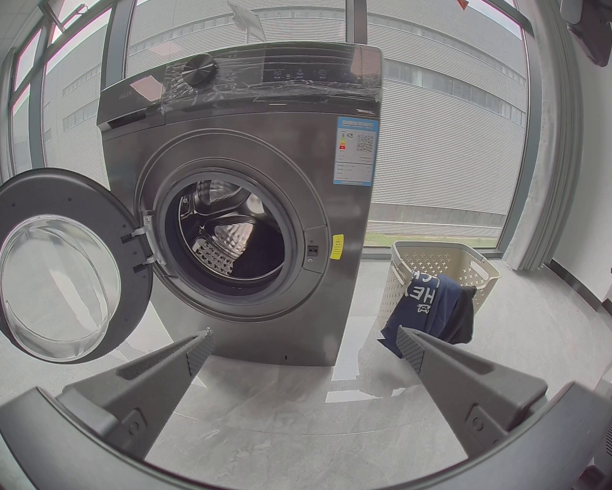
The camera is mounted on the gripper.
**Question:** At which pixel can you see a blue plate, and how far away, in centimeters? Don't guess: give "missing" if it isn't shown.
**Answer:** missing

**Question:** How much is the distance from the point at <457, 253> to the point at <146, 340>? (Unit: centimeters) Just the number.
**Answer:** 132.7

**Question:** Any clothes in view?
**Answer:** Yes

